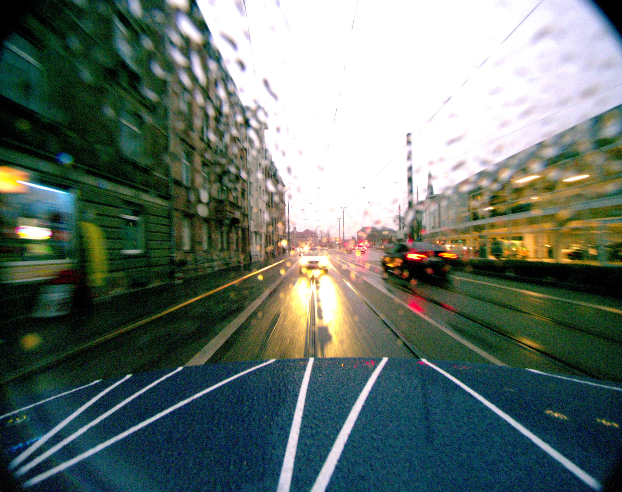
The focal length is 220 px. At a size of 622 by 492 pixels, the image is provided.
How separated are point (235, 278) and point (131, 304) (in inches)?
216

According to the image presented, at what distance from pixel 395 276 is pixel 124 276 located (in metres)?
11.6

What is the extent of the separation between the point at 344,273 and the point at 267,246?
20.4m

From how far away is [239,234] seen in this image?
19.9 metres

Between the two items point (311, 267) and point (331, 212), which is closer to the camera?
point (311, 267)

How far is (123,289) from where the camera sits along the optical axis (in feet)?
25.2

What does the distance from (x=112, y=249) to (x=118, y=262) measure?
1.60ft

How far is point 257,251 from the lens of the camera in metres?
26.1

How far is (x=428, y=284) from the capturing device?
8639 millimetres

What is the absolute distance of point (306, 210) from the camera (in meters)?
25.4

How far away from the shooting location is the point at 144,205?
8795 mm

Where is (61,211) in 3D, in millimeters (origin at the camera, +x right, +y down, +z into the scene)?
(-7744, -1127, 6744)

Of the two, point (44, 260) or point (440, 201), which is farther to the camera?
point (440, 201)

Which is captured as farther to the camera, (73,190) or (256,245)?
(256,245)

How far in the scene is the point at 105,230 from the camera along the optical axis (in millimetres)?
7108

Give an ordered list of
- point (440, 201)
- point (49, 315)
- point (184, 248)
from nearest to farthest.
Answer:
point (49, 315), point (184, 248), point (440, 201)

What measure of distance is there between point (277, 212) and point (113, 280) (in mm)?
33871

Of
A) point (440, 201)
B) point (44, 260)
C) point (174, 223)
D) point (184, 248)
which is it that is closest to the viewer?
point (44, 260)

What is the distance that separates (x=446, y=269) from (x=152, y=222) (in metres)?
11.7

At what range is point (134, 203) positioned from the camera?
832 cm

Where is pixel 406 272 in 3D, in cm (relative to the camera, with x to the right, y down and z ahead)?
(390, 99, 903)

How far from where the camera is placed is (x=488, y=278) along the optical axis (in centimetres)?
1005

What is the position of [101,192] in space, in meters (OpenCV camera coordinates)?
(-6.75, -1.80, 6.99)
